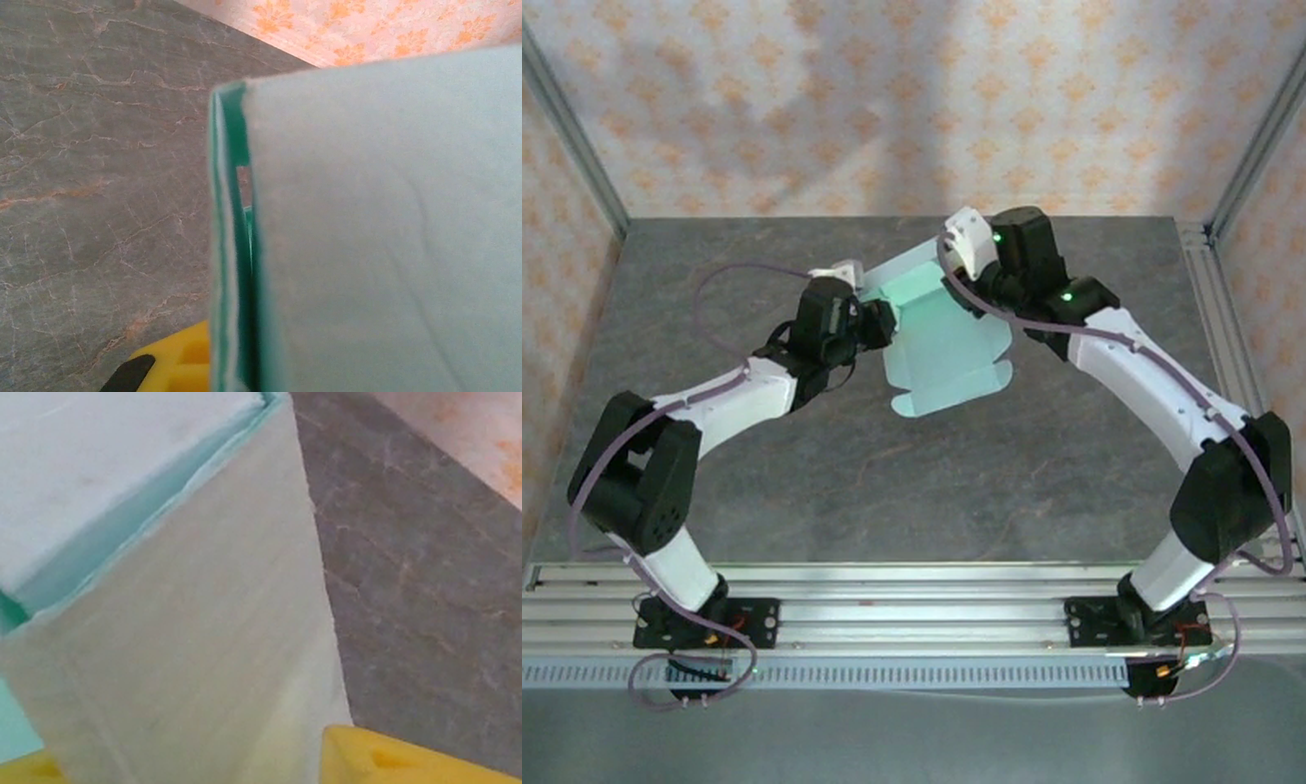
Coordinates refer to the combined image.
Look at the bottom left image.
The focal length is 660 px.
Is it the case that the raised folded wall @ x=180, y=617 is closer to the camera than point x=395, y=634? Yes
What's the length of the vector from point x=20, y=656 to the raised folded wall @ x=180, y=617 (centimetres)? 2.1
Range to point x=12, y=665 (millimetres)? 62
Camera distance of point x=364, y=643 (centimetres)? 40.7
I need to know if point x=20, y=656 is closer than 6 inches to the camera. Yes
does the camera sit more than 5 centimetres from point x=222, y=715 Yes
